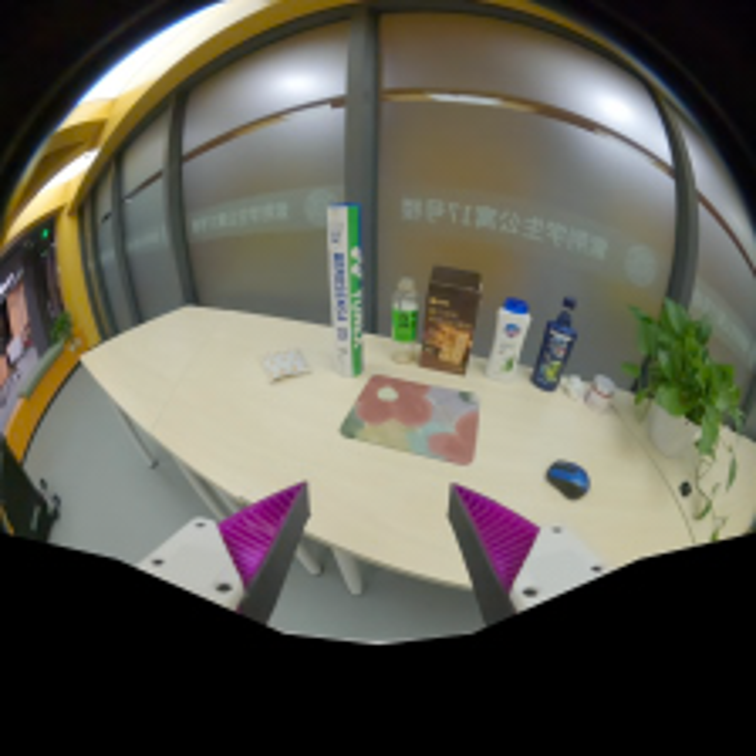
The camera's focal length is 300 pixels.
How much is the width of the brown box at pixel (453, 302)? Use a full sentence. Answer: The width of the brown box at pixel (453, 302) is 10.6 cm.
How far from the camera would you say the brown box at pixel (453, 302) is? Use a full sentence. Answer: The brown box at pixel (453, 302) has a depth from the camera of 61.2 cm.
